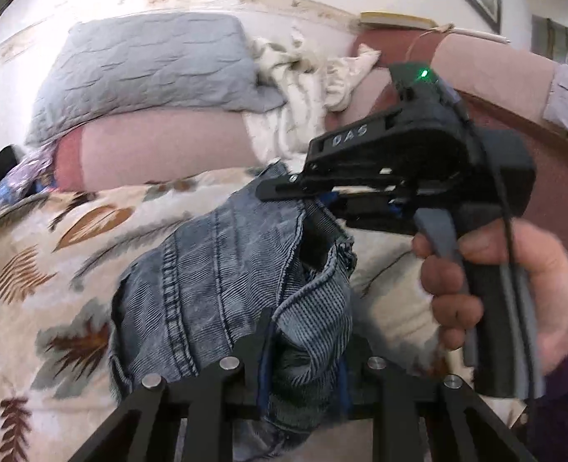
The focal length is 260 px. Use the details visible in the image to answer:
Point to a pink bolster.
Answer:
[155, 151]

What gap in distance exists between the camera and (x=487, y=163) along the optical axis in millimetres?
78

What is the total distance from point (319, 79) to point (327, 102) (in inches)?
3.43

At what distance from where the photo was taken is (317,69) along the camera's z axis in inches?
23.74

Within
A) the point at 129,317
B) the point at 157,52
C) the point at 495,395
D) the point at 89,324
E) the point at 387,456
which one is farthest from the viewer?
the point at 157,52

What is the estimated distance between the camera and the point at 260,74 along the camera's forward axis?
1.864 ft

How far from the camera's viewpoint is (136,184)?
1.688ft

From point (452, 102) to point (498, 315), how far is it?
0.348ft

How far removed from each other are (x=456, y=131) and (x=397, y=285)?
0.301 meters

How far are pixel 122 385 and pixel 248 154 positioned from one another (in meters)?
0.568

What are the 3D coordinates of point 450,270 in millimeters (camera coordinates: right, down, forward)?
(76, 17, 97)

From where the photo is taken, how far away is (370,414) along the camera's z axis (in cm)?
5.9

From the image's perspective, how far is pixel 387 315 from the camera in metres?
0.291

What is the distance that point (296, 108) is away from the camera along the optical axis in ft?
1.932

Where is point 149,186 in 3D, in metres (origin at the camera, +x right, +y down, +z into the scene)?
(-0.300, -0.103, 0.506)

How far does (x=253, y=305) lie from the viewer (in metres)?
0.129

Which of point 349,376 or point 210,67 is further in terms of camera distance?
point 210,67

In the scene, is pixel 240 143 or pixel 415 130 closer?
pixel 415 130

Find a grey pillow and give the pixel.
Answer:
(146, 63)

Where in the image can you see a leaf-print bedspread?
(51,254)
